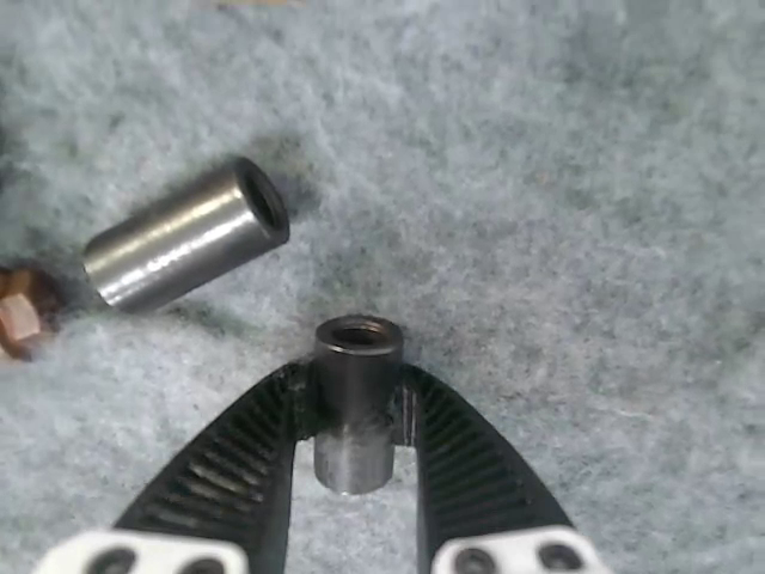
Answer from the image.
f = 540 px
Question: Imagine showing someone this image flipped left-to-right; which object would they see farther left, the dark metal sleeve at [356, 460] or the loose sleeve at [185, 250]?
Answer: the dark metal sleeve

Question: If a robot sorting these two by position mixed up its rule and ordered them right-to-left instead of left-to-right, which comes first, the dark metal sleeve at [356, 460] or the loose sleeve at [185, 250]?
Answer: the dark metal sleeve

